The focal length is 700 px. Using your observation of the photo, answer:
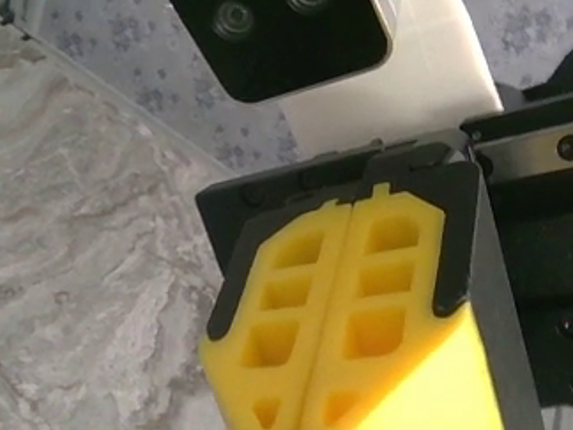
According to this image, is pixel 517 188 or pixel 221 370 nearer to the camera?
pixel 221 370

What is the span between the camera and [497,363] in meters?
0.114

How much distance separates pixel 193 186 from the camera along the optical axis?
0.735 meters

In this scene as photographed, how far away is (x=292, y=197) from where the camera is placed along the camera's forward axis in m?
0.165

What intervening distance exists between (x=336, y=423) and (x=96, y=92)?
2.340ft

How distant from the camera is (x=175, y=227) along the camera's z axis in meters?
0.691

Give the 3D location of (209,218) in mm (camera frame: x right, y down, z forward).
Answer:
(-19, 1, 175)

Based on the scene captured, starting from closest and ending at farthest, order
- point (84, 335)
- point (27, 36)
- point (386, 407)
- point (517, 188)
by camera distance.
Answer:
point (386, 407) < point (517, 188) < point (84, 335) < point (27, 36)

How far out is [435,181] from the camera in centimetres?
13.6

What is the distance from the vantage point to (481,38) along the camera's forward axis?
0.638 metres

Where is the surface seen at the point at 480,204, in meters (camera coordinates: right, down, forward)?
(0.036, -0.002, 0.127)

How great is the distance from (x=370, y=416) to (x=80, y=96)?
0.705m

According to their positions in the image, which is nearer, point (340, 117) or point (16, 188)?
point (340, 117)

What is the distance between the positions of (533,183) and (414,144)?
28mm

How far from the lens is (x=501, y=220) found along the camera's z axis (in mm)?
160

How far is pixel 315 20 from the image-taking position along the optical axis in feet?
0.470

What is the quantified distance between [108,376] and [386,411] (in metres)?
0.502

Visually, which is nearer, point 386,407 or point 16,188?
point 386,407

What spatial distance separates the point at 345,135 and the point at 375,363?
0.081 meters

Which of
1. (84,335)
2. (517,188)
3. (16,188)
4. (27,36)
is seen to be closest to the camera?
(517,188)

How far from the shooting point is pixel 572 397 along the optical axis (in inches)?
6.23

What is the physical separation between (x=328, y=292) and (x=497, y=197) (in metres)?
0.058

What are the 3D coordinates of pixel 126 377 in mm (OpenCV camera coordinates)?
(-132, 134, 569)
